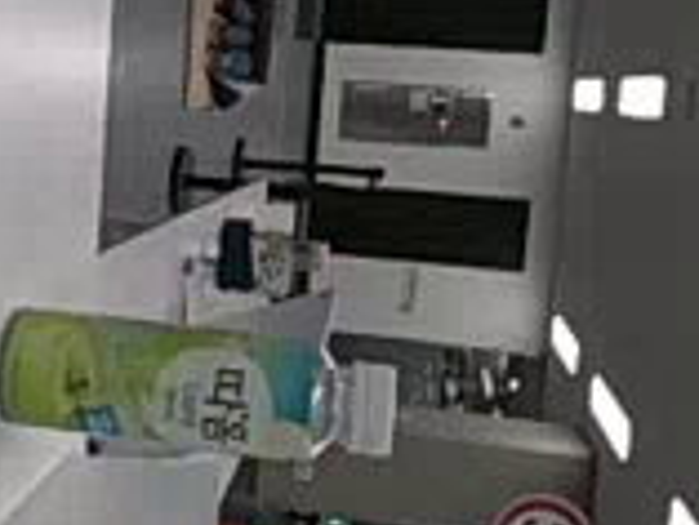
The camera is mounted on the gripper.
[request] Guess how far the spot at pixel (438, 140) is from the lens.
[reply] 375.5 in
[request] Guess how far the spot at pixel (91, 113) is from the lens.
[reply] 20.7 in
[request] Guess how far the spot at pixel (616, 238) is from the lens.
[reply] 302.2 in
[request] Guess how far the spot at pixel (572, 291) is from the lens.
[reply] 357.3 in
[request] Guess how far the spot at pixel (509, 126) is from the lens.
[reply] 370.0 in
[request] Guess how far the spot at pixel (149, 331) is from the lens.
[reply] 17.4 in
